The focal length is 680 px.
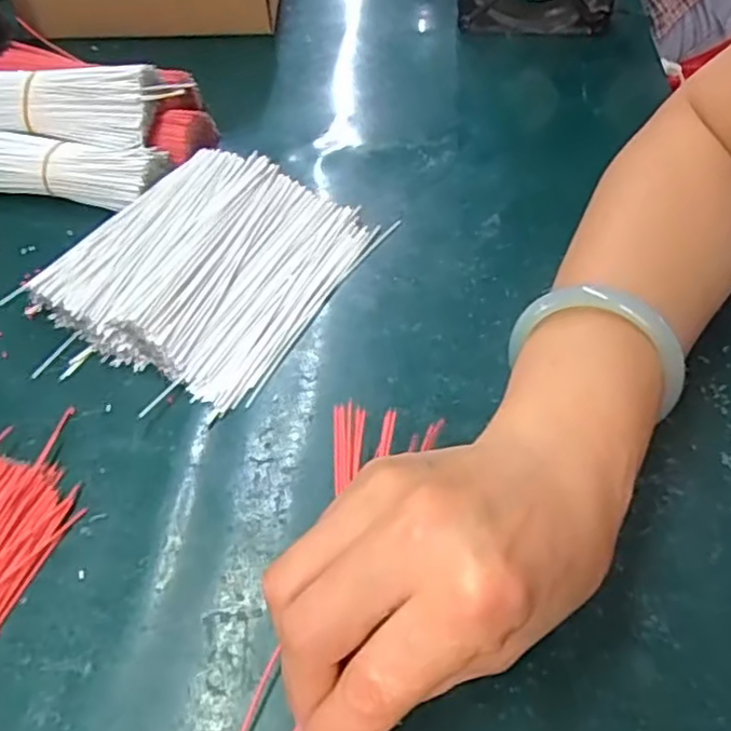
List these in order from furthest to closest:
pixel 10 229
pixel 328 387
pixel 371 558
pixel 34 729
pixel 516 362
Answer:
pixel 10 229 → pixel 328 387 → pixel 516 362 → pixel 34 729 → pixel 371 558

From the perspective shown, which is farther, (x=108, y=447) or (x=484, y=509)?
(x=108, y=447)

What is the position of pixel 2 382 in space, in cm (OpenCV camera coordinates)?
(-18.0, 0.8, 33.5)

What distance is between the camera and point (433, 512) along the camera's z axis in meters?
0.206

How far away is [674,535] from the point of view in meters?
0.286

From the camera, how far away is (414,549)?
0.663 ft

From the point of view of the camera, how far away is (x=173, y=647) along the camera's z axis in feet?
0.853

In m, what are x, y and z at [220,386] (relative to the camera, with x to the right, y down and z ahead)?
(-0.070, 0.010, 0.331)

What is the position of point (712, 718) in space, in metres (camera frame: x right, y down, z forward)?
(0.115, 0.117, 0.246)

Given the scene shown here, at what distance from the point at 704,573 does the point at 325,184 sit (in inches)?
11.19

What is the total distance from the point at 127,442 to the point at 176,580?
0.071 metres

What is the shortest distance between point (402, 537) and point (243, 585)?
98mm

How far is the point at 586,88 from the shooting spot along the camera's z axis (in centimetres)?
57.2

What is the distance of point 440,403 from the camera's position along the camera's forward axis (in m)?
0.327

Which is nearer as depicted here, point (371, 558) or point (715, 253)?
point (371, 558)

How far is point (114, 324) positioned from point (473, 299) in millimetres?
185

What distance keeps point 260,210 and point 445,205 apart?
0.115 m

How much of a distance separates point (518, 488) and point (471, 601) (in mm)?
46

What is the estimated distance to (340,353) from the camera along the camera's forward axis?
0.344 m

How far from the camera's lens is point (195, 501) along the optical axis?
0.296 metres

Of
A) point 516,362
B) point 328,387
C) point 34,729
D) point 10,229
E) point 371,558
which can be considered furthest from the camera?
point 10,229

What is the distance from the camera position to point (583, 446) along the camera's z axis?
0.244 meters
